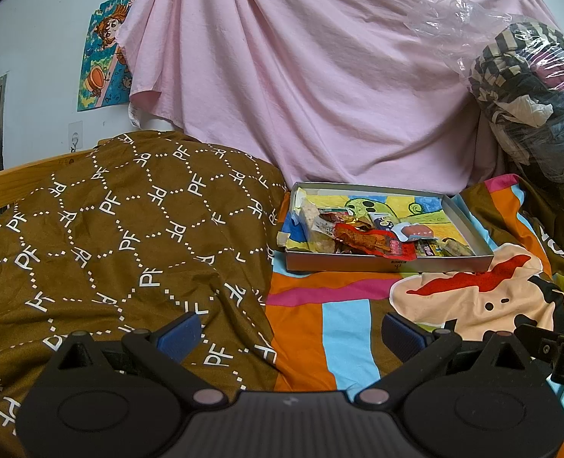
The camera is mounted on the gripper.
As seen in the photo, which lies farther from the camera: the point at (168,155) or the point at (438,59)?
the point at (438,59)
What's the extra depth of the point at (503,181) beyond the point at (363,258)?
approximately 7.5 centimetres
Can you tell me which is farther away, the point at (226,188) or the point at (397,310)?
the point at (226,188)
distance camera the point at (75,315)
approximately 20.3 centimetres
